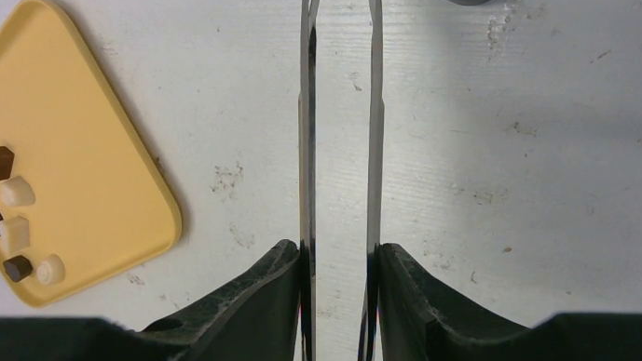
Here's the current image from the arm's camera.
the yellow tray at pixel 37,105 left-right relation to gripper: left
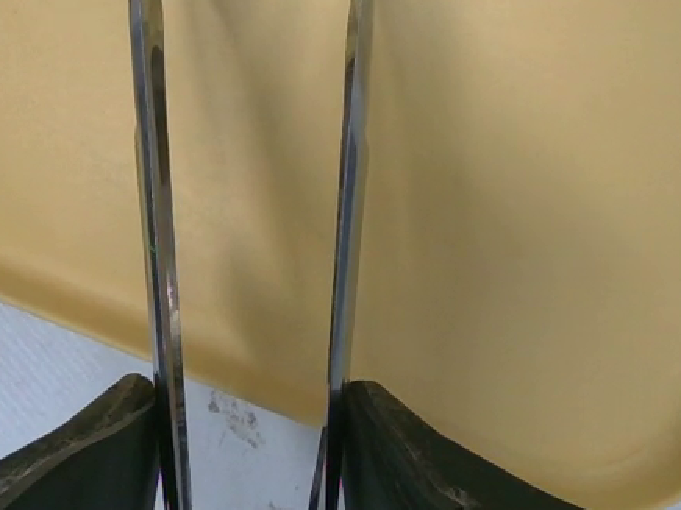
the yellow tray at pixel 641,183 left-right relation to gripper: right
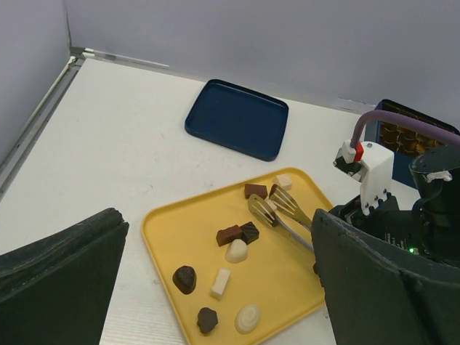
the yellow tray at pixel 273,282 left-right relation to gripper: right
